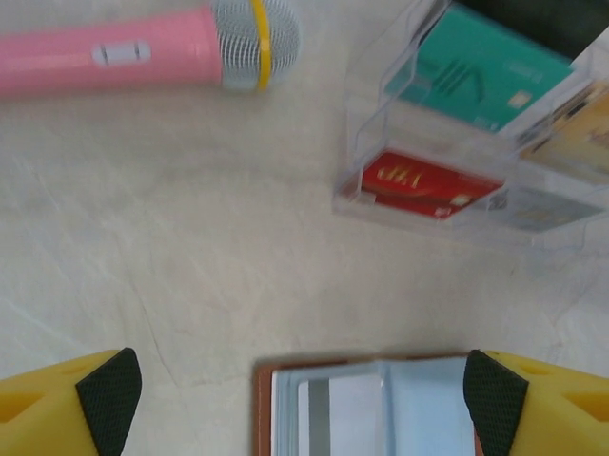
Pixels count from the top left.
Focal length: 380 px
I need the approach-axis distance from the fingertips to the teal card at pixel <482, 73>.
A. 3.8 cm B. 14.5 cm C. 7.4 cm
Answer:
B
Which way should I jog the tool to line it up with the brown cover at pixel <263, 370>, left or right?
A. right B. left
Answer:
B
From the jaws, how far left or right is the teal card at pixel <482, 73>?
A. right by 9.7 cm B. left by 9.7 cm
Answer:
A
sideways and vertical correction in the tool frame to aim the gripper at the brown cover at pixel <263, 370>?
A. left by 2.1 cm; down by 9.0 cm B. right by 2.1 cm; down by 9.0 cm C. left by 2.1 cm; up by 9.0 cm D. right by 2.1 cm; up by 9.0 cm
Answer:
A
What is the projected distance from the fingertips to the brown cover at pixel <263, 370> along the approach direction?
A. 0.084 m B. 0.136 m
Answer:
A
